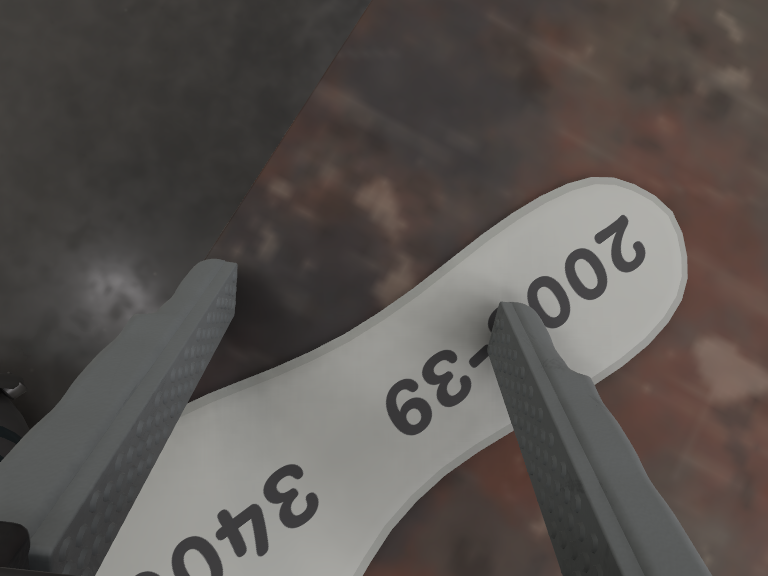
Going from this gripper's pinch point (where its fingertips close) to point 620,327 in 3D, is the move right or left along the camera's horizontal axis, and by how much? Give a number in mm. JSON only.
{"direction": "right", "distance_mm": 78}

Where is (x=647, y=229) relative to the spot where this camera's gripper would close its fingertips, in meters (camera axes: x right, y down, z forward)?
(0.088, -0.024, 0.012)

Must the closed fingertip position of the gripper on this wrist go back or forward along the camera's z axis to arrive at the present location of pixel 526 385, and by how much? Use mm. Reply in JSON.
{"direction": "back", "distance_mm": 35}

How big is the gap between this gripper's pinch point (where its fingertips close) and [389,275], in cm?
1.4

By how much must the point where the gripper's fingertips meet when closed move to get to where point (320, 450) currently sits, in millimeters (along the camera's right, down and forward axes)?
(-13, 41, -1)

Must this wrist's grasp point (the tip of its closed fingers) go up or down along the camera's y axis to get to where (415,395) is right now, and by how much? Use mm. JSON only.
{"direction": "down", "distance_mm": 26}

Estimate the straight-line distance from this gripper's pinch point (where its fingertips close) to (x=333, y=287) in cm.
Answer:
1.3

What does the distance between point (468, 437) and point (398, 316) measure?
0.136 ft

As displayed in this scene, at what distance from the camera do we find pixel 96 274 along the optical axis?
2.905ft

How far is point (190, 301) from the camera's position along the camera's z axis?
5.31 inches

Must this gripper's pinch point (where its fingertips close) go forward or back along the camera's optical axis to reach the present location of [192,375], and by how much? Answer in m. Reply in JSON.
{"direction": "back", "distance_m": 0.039}

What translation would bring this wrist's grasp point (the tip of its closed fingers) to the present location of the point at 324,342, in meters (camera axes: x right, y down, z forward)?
(-0.013, 0.011, 0.005)

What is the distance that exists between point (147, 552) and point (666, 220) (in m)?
0.183

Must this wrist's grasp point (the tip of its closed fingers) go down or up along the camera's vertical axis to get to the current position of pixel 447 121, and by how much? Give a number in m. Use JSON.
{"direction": "up", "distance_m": 0.058}

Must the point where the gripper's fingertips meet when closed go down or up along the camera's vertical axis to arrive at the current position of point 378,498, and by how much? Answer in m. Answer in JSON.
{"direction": "down", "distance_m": 0.055}

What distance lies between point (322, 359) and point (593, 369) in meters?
0.082

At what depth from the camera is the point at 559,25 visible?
18.6 cm

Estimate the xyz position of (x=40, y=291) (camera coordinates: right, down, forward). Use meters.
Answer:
(-0.522, 0.005, 0.877)

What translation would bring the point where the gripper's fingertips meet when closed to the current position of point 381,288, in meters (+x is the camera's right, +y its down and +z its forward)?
(0.004, -0.006, 0.007)

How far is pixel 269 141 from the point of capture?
0.922 meters
